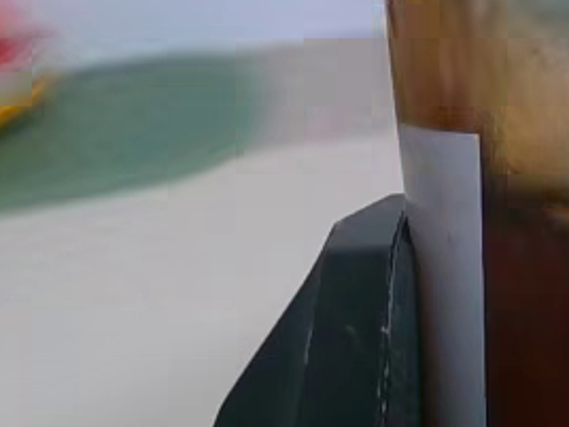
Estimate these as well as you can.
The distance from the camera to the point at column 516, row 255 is 7.4 cm.
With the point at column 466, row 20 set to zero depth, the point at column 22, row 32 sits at 53.3 cm.
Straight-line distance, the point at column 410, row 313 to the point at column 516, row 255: 1.2 cm.
